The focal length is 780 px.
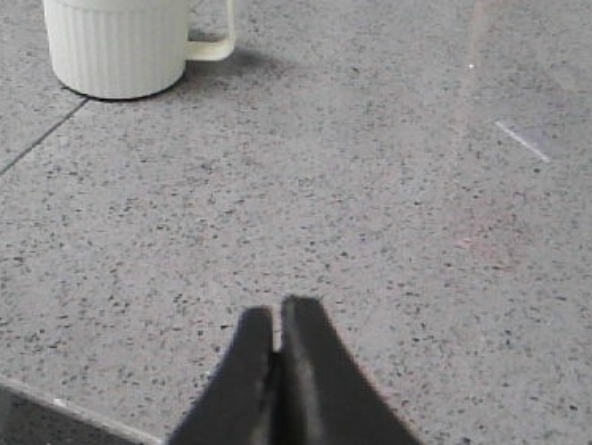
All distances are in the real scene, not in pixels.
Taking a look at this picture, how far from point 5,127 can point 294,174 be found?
148 millimetres

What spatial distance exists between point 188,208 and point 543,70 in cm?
25.4

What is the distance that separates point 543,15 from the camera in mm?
546

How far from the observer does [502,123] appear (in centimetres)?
43.4

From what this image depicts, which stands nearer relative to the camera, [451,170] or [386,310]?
[386,310]

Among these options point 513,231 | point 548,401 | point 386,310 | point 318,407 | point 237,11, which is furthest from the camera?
point 237,11

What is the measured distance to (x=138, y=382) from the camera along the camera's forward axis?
28.4cm

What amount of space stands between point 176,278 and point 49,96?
0.505ft

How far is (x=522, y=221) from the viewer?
370 millimetres

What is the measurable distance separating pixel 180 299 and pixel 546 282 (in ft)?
0.508

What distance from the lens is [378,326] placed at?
1.030 feet

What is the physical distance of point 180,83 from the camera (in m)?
0.437

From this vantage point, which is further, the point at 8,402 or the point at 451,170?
the point at 451,170

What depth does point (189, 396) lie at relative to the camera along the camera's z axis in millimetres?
281

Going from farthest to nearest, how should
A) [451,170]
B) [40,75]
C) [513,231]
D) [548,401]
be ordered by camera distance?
1. [40,75]
2. [451,170]
3. [513,231]
4. [548,401]

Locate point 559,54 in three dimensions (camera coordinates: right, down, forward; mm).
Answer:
(169, -107, 501)

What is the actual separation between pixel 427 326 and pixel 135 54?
202mm

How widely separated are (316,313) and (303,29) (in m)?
0.413

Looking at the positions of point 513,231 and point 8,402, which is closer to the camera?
point 8,402

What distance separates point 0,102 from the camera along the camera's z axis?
40.6cm

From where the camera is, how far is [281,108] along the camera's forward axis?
0.426 metres

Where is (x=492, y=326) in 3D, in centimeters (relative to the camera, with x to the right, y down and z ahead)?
(7.8, 4.1, 32.0)

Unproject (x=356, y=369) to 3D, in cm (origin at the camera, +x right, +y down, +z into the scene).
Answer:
(0.7, 1.7, 9.2)
